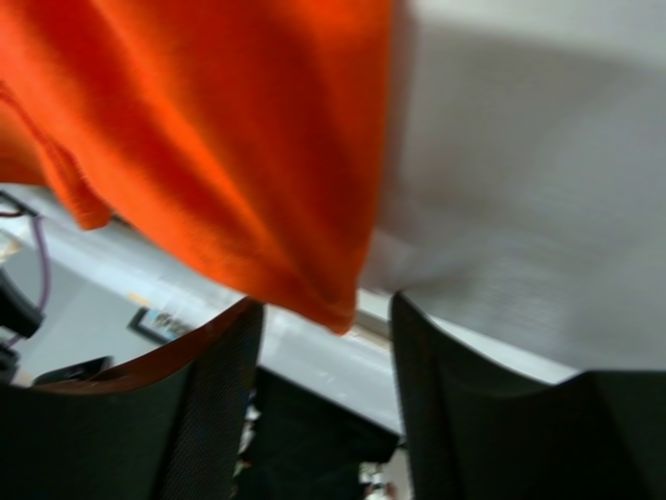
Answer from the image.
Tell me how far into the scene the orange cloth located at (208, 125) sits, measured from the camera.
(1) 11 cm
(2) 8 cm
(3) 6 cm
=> 2
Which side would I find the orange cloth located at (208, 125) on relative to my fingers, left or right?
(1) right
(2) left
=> 2
